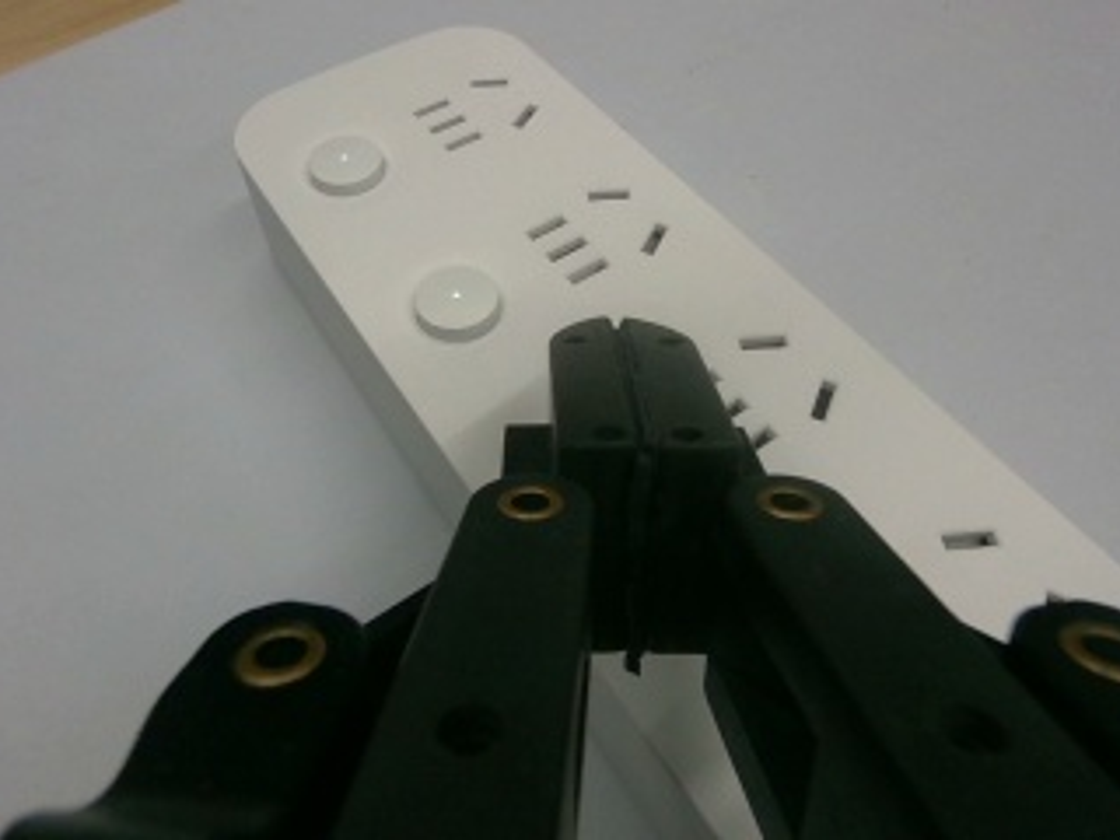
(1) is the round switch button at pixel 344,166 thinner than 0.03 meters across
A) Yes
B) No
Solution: A)
